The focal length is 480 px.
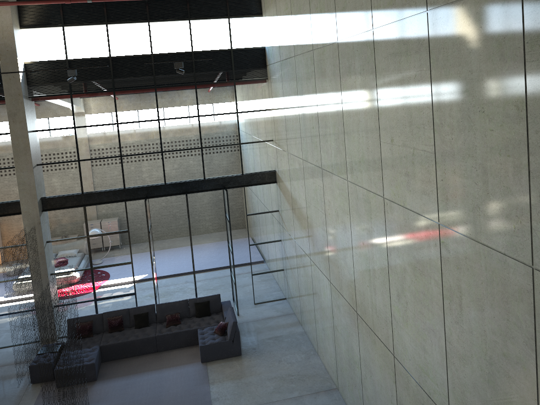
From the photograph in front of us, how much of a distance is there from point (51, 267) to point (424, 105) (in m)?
11.4

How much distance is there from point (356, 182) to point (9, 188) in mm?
9502

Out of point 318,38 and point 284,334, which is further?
point 284,334

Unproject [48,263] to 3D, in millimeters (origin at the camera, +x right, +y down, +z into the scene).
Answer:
(-5845, 1579, 13167)

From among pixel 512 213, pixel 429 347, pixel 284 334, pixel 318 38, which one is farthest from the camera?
pixel 284 334

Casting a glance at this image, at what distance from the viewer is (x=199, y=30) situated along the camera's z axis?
12668 millimetres

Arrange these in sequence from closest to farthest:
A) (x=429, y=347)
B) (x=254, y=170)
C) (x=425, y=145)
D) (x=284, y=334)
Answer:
(x=425, y=145)
(x=429, y=347)
(x=284, y=334)
(x=254, y=170)

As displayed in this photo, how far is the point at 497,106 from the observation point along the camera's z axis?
13.2 ft

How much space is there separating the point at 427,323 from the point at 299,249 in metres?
6.34

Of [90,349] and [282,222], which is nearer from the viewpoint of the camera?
[90,349]

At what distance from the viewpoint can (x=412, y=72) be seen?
5329 millimetres

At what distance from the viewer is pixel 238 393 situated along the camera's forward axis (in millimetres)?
10638

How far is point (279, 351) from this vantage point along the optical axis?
1204 cm

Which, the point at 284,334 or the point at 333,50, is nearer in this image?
the point at 333,50

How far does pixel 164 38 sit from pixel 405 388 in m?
10.0

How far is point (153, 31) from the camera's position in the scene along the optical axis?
12440 mm

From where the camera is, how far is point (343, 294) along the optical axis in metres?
9.14

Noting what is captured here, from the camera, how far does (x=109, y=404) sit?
10.7 meters

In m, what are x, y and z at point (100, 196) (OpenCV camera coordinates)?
(-4.55, -0.17, 13.10)

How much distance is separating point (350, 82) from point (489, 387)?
4.36m

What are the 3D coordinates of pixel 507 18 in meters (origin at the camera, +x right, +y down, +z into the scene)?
(1.92, -1.47, 3.71)

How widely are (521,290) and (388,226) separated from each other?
2.56 metres

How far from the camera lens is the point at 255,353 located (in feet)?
39.6
